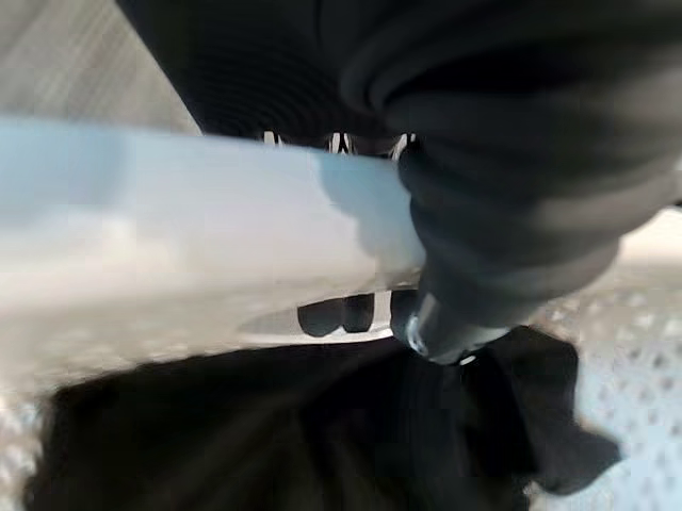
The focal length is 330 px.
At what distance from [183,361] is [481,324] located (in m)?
0.121

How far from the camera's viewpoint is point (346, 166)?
7.0cm

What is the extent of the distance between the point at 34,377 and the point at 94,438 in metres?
0.037

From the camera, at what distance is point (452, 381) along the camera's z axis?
0.542 ft

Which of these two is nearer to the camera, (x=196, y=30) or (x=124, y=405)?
(x=196, y=30)

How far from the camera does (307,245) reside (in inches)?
2.55

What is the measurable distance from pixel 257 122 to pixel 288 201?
0.027m

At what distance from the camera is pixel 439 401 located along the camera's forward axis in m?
0.160

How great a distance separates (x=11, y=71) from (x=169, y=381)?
629mm

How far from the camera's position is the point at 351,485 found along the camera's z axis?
14.2 cm

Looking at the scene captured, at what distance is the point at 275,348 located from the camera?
0.149 metres

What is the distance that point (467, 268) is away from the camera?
64 millimetres

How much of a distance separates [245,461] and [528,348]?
0.148 m

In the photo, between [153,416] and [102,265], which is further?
[153,416]

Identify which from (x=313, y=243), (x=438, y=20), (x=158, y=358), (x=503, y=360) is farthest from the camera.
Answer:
(x=503, y=360)

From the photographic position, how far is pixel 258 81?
0.065 m

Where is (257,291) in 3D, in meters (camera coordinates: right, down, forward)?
(-0.019, 0.003, 0.069)

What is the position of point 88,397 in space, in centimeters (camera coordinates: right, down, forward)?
(-10.2, 4.8, 13.1)

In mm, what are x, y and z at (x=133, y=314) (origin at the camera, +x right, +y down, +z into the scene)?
(-42, 8, 66)

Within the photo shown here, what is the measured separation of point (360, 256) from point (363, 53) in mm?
35

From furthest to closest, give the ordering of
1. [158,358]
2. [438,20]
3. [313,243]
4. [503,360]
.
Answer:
[503,360], [158,358], [313,243], [438,20]

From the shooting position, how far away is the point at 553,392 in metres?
0.172

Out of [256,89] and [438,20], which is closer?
[438,20]
